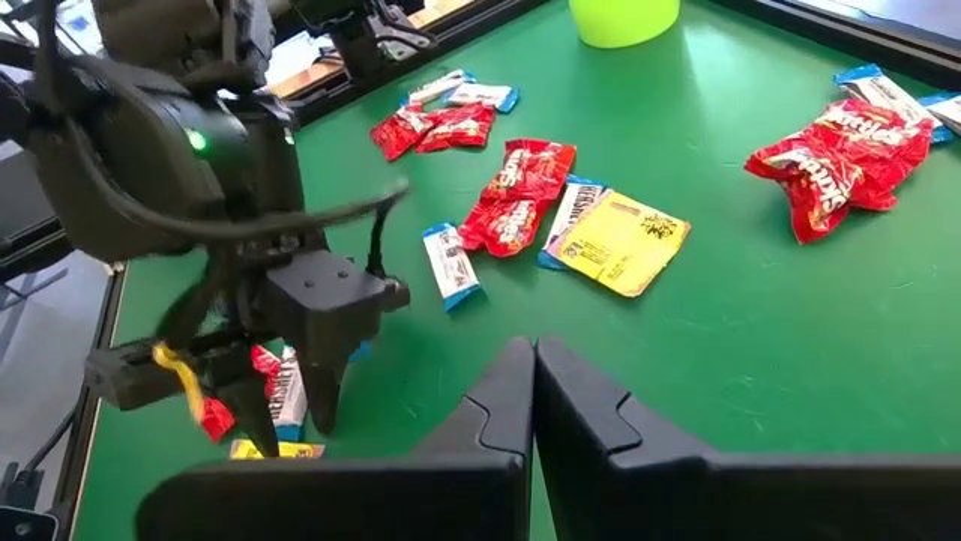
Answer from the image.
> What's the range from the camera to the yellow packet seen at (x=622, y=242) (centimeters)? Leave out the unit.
35.1
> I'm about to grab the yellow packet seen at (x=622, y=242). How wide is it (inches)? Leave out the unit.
2.8
